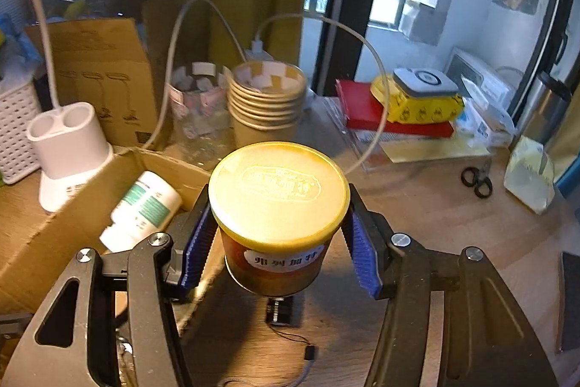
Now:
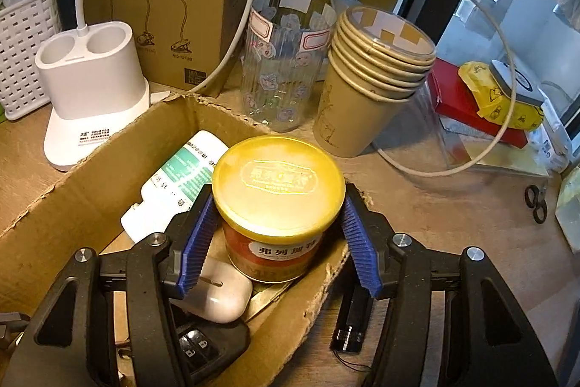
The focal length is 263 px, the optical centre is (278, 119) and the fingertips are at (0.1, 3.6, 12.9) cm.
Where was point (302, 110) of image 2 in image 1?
[227, 149]
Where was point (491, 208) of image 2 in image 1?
[418, 196]
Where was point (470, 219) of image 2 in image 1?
[395, 210]
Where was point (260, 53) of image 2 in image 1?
[179, 113]
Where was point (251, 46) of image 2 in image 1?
[174, 109]
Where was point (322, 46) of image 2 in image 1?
[219, 101]
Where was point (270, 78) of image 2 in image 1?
[191, 130]
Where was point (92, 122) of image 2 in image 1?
[74, 179]
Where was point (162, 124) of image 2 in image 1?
[119, 170]
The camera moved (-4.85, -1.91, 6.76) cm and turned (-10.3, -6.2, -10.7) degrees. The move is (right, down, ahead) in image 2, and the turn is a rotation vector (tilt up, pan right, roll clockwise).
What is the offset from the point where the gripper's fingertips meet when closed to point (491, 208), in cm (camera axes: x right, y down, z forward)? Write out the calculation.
Same point in image 1: (418, 196)
Lens distortion: too large to triangulate
Depth by eye ≈ 20.3 cm
Right of the camera ≈ 23.2 cm
Down from the camera ≈ 9.7 cm
Offset = (right, down, depth) − fingertips = (23.2, 9.7, 20.3) − (0.1, 3.6, 12.9) = (23.1, 6.1, 7.4) cm
Would closing now pinch that exact spot? no
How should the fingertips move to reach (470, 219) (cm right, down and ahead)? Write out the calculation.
Same point in image 1: (395, 210)
Lens distortion: too large to triangulate
Depth by eye ≈ 19.3 cm
Right of the camera ≈ 18.9 cm
Down from the camera ≈ 9.8 cm
Offset = (right, down, depth) − fingertips = (18.9, 9.8, 19.3) − (0.1, 3.6, 12.9) = (18.8, 6.2, 6.4) cm
Would closing now pinch that exact spot? no
